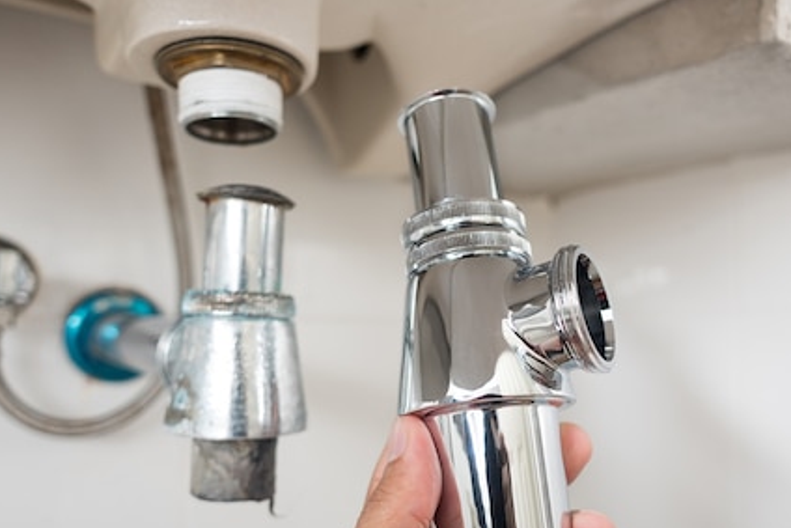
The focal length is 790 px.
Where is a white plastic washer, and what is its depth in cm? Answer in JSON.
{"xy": [230, 97], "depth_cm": 32.0}
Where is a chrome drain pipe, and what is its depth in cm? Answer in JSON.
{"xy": [493, 374], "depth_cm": 26.2}
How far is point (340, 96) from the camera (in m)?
0.47
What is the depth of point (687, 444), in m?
0.47
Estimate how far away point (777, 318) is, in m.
0.42
